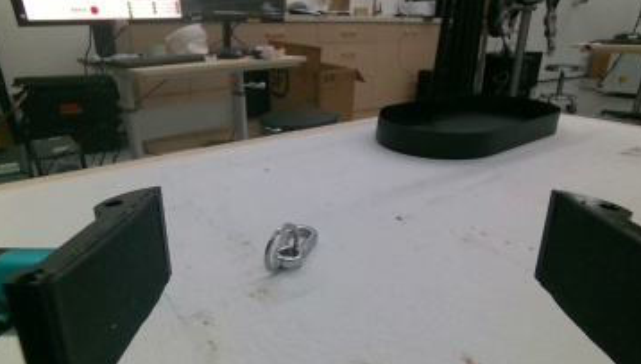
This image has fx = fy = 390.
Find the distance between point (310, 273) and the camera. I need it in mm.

229 mm.

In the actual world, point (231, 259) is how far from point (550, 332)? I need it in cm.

17.6 cm.

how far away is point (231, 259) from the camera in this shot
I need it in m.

0.243 m.

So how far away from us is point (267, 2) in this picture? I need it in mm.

1966 mm.

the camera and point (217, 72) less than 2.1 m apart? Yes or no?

Yes.

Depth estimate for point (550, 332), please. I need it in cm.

18.6 cm.

